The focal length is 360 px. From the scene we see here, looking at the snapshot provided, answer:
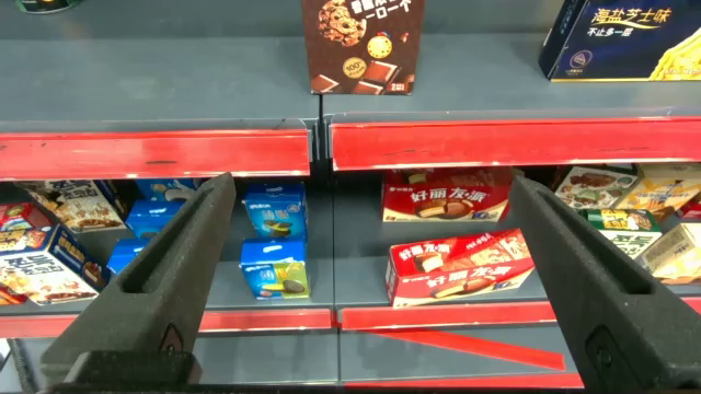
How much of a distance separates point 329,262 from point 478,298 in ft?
0.86

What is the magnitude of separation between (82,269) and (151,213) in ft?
0.44

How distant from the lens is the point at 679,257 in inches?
21.89

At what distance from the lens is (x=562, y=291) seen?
0.09m

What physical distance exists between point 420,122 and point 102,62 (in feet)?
1.05

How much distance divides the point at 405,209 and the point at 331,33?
445 millimetres

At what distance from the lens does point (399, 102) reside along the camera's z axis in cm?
31.4

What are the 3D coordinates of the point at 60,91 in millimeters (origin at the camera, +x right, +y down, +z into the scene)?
(-264, -95, 326)

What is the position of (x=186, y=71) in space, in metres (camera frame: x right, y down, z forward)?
(-0.161, -0.122, 0.352)

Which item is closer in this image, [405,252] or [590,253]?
[590,253]

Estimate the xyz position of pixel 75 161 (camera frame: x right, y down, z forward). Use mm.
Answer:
(-234, -29, 303)

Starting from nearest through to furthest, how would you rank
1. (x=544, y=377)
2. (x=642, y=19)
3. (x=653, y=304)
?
(x=653, y=304), (x=642, y=19), (x=544, y=377)

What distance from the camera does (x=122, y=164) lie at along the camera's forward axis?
0.31 m

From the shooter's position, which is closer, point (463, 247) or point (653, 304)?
point (653, 304)

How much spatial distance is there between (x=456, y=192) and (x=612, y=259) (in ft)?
1.87

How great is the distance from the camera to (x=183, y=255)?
85 mm

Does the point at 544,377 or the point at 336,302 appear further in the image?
the point at 544,377

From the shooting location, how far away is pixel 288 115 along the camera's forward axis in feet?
1.03

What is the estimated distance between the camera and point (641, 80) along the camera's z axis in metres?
0.32

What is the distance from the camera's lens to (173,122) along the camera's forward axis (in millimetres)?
306

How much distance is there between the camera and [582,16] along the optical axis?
28.3cm

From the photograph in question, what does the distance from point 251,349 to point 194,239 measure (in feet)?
2.80

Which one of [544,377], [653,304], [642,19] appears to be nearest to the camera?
[653,304]
